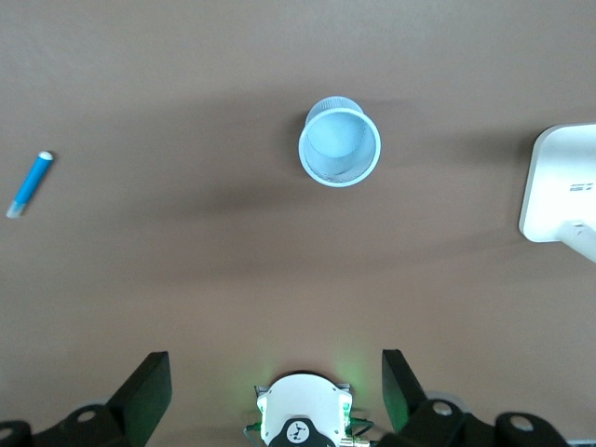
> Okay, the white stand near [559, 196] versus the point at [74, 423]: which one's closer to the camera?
the point at [74, 423]
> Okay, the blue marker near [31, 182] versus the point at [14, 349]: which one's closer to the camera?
the blue marker near [31, 182]
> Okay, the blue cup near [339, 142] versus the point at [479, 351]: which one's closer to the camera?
the blue cup near [339, 142]
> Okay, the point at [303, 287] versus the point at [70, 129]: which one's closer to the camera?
the point at [70, 129]
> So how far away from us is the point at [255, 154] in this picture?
50.2 cm
